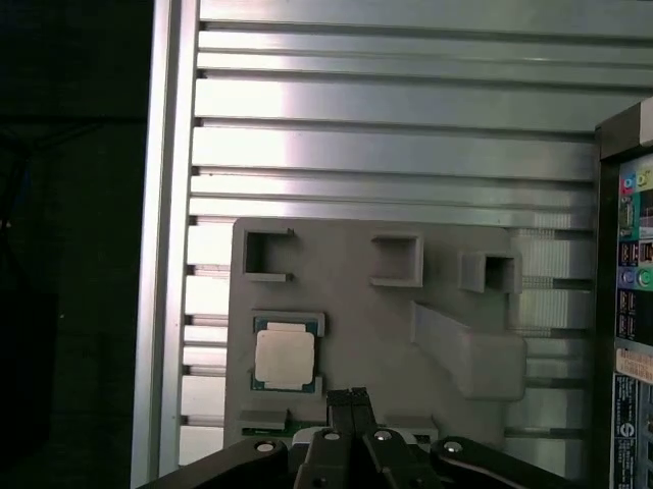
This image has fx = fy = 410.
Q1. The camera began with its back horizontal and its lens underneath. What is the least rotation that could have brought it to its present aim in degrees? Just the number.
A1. 2

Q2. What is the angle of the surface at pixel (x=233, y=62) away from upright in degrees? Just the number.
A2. 90

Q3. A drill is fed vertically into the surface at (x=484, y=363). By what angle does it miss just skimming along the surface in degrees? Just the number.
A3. 88

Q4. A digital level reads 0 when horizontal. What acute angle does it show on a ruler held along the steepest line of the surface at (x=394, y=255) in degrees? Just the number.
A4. 1

